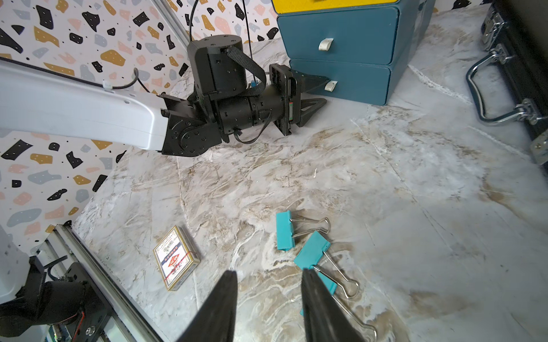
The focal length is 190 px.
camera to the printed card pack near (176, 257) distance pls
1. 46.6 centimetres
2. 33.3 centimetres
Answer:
2
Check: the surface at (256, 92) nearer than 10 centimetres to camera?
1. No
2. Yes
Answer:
1
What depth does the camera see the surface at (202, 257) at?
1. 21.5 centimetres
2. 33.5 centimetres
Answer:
2
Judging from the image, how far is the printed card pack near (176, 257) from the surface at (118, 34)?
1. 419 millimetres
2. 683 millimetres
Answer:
2
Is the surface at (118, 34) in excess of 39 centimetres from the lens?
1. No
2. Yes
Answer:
2
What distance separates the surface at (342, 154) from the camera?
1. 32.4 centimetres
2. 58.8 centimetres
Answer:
1
